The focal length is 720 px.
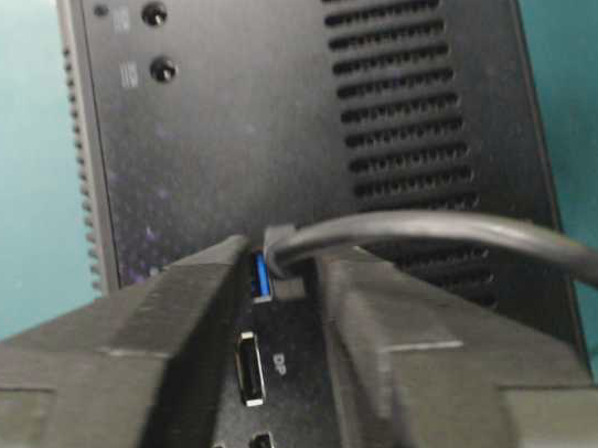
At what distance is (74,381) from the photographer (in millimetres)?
83

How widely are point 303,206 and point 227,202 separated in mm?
19

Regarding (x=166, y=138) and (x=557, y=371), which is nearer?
(x=557, y=371)

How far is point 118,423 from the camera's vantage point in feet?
0.254

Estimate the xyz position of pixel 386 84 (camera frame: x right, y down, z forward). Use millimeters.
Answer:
(22, -35, 179)

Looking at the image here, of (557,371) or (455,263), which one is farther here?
(455,263)

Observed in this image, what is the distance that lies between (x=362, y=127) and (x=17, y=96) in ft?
0.867

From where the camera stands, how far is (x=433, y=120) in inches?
6.96

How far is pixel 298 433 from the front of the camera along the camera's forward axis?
0.172 m

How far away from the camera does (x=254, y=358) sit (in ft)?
0.585

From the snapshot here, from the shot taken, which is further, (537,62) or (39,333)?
(537,62)

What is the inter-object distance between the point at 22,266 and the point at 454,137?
270 millimetres

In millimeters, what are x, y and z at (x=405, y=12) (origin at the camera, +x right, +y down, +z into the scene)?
(26, -52, 179)

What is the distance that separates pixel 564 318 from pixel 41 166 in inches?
11.36

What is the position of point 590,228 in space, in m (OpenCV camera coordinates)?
(0.151, 0.003, 0.374)

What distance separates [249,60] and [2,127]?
24.6cm

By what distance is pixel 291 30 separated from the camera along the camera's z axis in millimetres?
179

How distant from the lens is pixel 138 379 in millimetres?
84

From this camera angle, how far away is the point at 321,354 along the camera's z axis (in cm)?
17.4

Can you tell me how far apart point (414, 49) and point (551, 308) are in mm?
71

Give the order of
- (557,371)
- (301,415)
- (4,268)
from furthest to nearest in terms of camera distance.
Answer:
(4,268)
(301,415)
(557,371)

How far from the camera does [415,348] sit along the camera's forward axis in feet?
0.300

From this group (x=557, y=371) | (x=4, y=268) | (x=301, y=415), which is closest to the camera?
(x=557, y=371)
